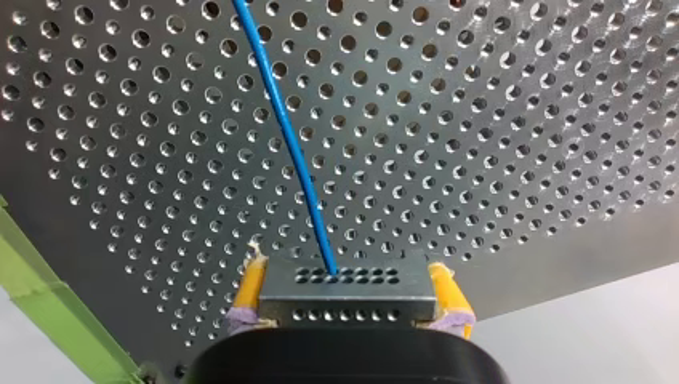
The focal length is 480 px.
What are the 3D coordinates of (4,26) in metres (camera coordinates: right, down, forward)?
(-0.172, -0.091, 0.244)

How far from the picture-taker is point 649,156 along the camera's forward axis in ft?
1.01

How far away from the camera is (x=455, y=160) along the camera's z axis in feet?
0.99

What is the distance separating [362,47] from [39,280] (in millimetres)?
269

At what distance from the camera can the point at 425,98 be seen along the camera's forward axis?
278 millimetres

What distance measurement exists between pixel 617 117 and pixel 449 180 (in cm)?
10.7

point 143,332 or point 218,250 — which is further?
point 143,332

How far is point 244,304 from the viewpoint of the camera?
113 mm

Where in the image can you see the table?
[497, 120]

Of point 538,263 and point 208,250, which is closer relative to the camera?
point 208,250

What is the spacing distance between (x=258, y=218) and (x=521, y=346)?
0.815 feet

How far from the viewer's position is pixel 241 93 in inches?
10.64

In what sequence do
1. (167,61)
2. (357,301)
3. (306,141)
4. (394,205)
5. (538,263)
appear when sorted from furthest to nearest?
(538,263), (394,205), (306,141), (167,61), (357,301)

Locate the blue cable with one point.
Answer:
[292,151]

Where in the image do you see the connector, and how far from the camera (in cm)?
(345, 308), 11.2 cm

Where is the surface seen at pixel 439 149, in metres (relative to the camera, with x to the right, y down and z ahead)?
(0.060, -0.034, 0.297)

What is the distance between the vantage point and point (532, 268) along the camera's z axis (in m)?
0.35

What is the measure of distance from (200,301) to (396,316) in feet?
0.89

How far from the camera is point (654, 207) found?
0.33 m

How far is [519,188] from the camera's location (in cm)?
31.5
